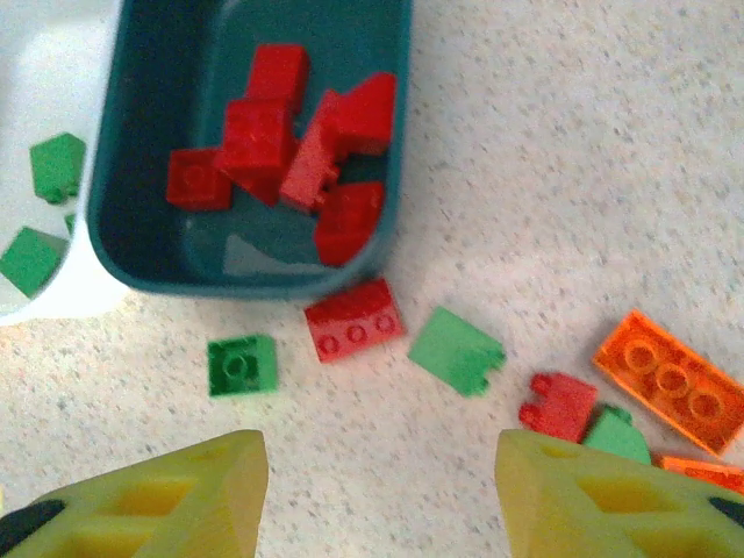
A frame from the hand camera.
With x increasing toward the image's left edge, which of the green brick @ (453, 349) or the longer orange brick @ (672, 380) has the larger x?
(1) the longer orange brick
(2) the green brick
(2) the green brick

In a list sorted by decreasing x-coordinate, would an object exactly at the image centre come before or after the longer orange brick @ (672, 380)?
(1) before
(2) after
(2) after

